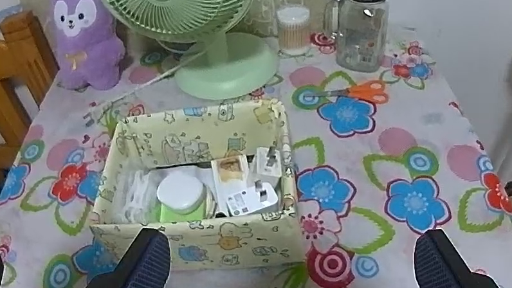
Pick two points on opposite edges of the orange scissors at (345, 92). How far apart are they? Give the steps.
Physical span ~ 10.1 cm
Edges: (320, 92), (386, 92)
Span in the image = 386 - 320 = 66 px
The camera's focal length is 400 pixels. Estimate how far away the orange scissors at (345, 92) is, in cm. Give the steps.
Distance from the camera = focal length * physical span / span in the image = 400 * 10.1 / 66 = 61.2 cm
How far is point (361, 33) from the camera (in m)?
0.578
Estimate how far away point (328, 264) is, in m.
0.398
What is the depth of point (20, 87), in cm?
72.0
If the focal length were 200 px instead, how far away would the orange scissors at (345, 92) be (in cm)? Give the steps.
Distance from the camera = focal length * physical span / span in the image = 200 * 10.1 / 66 = 30.6 cm
